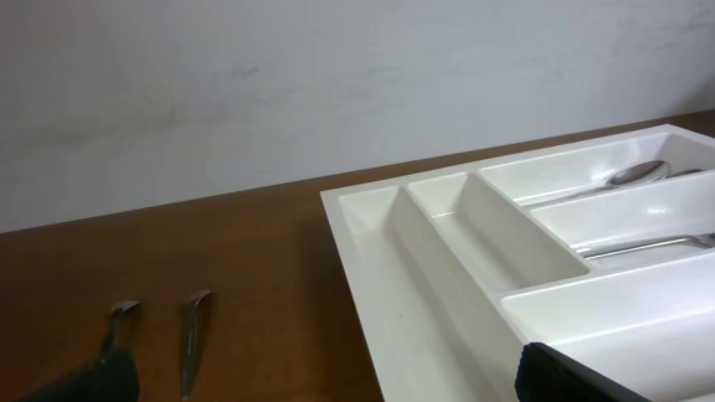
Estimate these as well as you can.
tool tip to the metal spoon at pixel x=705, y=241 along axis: 252 mm.
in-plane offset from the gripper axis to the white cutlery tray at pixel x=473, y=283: Right by 105 mm / down by 96 mm.
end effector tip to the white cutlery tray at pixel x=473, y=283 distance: 226 mm.
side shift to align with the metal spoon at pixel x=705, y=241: Right by 344 mm.
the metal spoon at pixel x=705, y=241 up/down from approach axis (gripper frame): Down by 103 mm.
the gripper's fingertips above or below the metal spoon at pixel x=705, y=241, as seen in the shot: Below.
